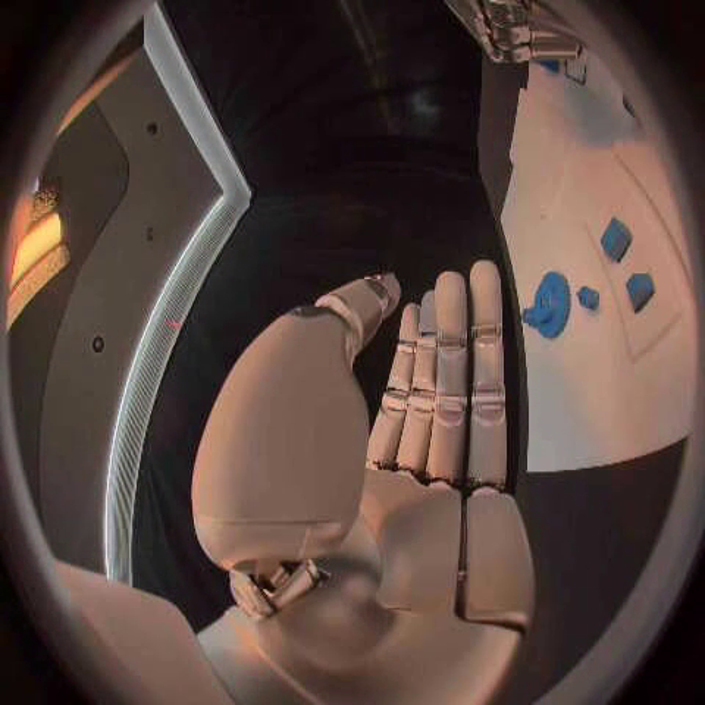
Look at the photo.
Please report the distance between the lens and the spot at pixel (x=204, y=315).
1.1 metres

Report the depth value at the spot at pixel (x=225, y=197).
1.3 metres

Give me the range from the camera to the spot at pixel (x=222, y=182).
1.3 metres

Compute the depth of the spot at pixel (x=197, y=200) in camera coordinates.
1.2 metres

